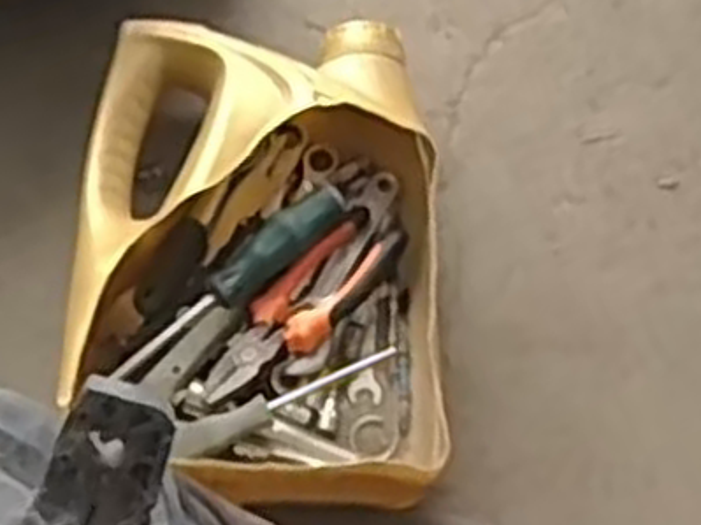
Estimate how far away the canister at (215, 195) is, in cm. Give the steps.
Edge pixels: (242, 38), (242, 505)
Physical size ≈ 27.5 cm
Size in pixels = 505 − 38 = 467 px
Focal length ≈ 1240 px
Distance = focal length × physical size / size in pixels = 1240 × 27.5 / 467 = 73.0 cm
